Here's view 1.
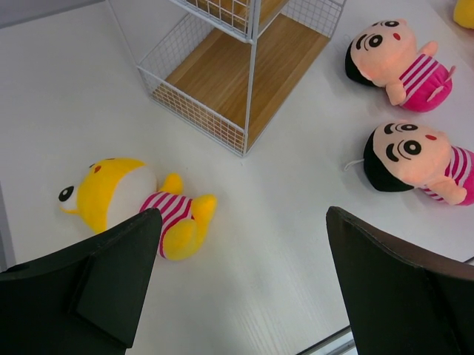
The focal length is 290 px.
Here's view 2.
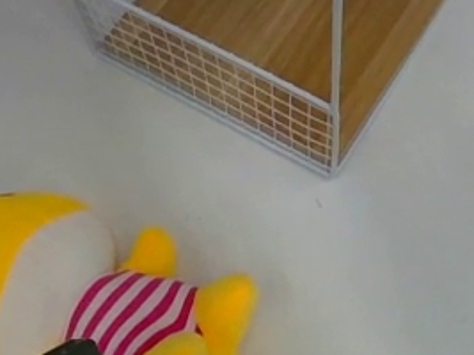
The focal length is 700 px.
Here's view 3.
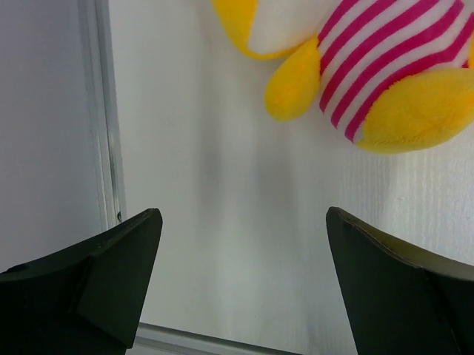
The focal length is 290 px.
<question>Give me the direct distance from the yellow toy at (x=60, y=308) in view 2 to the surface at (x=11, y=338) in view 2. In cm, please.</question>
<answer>3</answer>
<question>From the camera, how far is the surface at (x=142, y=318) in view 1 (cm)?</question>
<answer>38</answer>
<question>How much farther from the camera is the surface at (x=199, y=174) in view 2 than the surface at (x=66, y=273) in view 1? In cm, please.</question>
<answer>40</answer>
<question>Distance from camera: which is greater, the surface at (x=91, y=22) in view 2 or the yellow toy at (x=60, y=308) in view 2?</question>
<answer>surface at (x=91, y=22) in view 2</answer>
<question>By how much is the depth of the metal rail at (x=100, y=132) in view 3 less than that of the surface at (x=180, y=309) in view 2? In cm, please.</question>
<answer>8</answer>
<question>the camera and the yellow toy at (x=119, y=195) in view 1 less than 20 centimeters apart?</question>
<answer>No</answer>
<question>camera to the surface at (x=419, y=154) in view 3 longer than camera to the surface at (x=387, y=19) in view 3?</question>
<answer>Yes</answer>
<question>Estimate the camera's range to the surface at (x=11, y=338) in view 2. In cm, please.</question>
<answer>36</answer>
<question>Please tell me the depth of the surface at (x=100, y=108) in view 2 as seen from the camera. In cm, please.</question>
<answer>50</answer>
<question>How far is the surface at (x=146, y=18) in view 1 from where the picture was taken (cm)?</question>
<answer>56</answer>
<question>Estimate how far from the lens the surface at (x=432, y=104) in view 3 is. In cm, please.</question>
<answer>12</answer>
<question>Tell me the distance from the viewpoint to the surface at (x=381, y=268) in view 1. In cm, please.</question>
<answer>9</answer>
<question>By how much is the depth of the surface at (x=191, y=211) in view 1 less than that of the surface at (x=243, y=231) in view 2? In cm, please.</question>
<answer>7</answer>
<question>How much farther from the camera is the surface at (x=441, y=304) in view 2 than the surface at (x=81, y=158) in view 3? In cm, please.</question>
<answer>11</answer>
